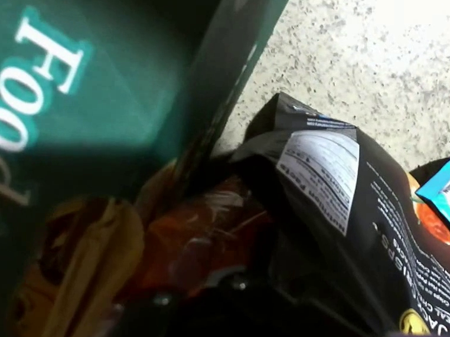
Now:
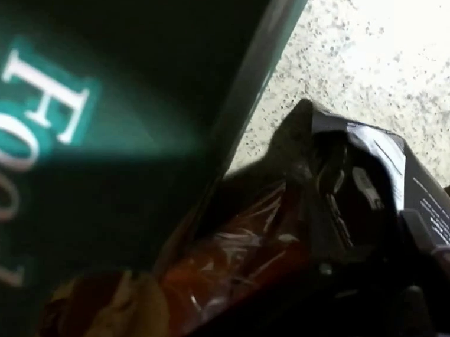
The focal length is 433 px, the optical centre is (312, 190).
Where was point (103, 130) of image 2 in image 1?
[93, 85]
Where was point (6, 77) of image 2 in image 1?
[18, 39]
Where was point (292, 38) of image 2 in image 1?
[284, 15]
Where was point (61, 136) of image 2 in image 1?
[61, 87]
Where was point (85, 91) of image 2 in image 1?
[79, 52]
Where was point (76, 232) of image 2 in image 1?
[71, 164]
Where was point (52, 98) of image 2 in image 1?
[53, 57]
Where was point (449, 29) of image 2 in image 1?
[434, 12]
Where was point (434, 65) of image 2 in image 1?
[418, 46]
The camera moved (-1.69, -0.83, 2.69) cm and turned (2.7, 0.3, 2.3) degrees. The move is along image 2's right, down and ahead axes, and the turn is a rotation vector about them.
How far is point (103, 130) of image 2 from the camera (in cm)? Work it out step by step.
Same point in image 1: (93, 85)
Lens distortion: small
With the camera's turn undone = (93, 85) rotated by (-2.7, -0.3, -2.3) degrees = (89, 115)
Disparity in y = 115 − 130 = -15 px
Pixels from centre = 115 − 190 = -75 px
Depth = (focal length × move down − pixels from centre × move ahead) / disparity = (433 × (-0.83) − (-75) × 2.69) / (-15) = (-359.39 − (-201.75)) / (-15) = -157.64 / (-15) = 10.5 cm
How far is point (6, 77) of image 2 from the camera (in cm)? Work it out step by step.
Same point in image 1: (18, 39)
Lens distortion: small
With the camera's turn undone = (18, 39) rotated by (-2.7, -0.3, -2.3) degrees = (14, 73)
Disparity in x = 14 − 6 = 8 px, too small to triangulate
Depth by eye ≈ 9.2 cm
